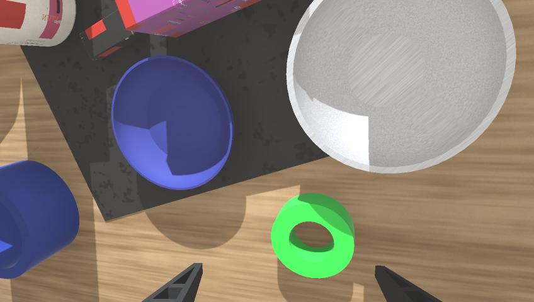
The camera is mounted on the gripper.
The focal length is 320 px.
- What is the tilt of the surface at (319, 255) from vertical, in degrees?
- 0 deg
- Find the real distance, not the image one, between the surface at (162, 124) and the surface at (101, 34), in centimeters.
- 7.8 cm
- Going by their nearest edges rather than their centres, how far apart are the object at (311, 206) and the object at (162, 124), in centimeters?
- 5.2 cm
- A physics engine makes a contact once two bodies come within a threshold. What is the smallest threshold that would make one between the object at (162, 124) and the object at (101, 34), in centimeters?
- 2.4 cm
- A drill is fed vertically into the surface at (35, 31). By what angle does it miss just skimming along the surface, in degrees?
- 0 deg
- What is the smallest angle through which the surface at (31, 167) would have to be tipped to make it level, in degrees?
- 90 deg
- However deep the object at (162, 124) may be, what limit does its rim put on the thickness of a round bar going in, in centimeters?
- 9.2 cm
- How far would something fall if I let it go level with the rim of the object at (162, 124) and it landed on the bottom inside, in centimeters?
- 1.8 cm
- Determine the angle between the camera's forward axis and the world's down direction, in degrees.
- 22 deg
